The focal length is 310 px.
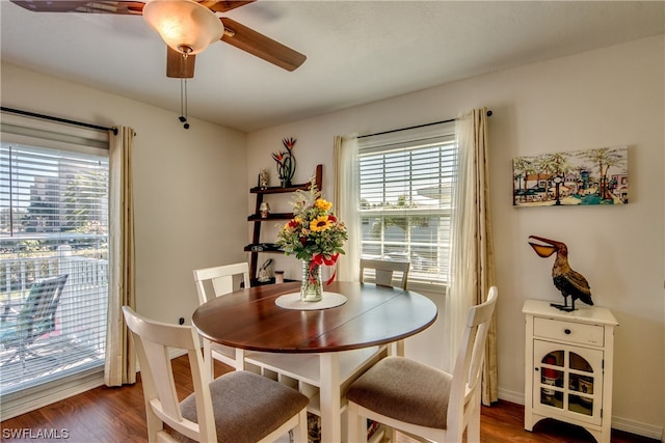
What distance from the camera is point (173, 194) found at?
3039mm

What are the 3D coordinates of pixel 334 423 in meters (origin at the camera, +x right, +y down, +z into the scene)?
(0.01, 0.82, 1.26)

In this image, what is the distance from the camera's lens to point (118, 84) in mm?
2430

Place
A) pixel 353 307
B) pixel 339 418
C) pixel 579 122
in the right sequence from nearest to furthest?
1. pixel 339 418
2. pixel 353 307
3. pixel 579 122

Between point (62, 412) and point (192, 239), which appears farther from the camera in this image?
point (192, 239)

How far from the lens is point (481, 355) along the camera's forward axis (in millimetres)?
1312

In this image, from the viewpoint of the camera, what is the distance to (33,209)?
2.22 m

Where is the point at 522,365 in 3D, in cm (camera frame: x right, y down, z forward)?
(135, 103, 220)

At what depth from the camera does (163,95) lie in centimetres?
266

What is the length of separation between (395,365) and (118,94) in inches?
118

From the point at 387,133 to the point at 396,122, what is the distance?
12 centimetres

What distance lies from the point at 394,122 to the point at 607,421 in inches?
96.0

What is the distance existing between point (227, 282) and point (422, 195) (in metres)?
1.70

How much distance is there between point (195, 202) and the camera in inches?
128

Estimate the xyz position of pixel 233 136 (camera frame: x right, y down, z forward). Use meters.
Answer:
(-1.17, -1.01, 3.65)

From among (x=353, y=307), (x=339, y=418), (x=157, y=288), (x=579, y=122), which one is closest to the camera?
(x=339, y=418)

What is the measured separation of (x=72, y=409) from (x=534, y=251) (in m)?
3.45

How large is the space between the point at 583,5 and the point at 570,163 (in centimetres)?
89

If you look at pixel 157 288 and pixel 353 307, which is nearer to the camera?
pixel 353 307

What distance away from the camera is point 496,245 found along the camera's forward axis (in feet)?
7.50

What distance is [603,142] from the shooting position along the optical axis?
6.39 ft

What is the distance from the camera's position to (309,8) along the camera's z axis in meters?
1.58

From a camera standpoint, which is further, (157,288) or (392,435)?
(157,288)
